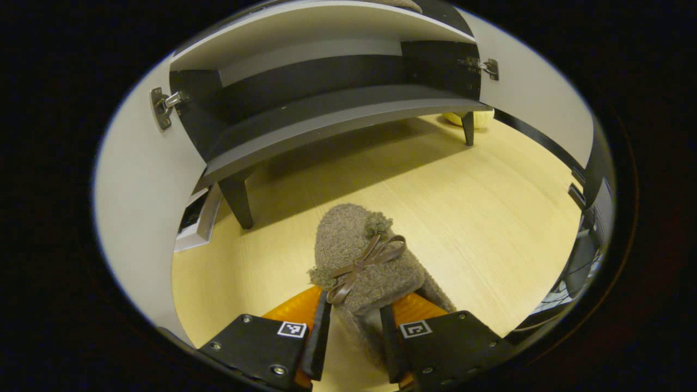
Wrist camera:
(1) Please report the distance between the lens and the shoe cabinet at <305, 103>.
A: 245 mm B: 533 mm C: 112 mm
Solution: A: 245 mm
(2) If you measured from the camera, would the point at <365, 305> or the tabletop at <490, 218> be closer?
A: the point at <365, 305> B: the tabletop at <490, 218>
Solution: A: the point at <365, 305>
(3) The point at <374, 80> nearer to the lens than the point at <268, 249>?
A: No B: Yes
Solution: A: No
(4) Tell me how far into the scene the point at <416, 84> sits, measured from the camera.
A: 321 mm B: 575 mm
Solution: A: 321 mm
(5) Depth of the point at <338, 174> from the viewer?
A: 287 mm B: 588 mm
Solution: A: 287 mm
